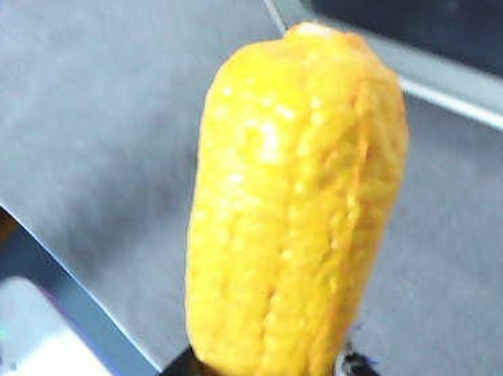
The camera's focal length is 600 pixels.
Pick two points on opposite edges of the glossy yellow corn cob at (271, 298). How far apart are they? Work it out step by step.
Physical size ≈ 3.4 cm
Opposite edges: (186, 288), (357, 309)
Apparent size = √((357 - 186)² + (309 - 288)²) = 172 px
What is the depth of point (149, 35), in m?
0.619
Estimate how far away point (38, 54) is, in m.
0.683
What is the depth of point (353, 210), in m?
0.105
